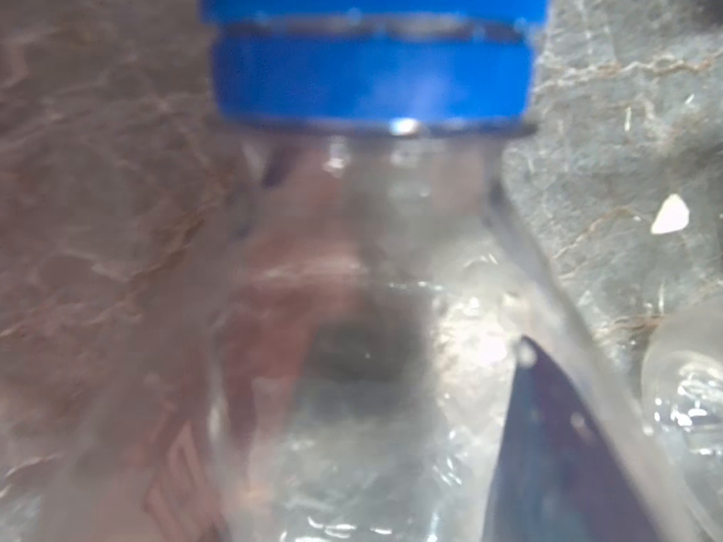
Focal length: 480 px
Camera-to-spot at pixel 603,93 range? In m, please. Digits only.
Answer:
0.098
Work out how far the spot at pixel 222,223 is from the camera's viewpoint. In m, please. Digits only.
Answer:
0.094
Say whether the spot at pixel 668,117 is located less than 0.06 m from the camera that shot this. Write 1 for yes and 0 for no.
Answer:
0
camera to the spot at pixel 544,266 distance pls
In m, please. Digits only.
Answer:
0.107
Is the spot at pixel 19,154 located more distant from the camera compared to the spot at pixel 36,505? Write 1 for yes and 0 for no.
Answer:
0
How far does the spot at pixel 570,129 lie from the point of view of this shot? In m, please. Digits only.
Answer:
0.099
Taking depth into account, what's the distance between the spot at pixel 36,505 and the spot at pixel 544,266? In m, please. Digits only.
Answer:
0.125
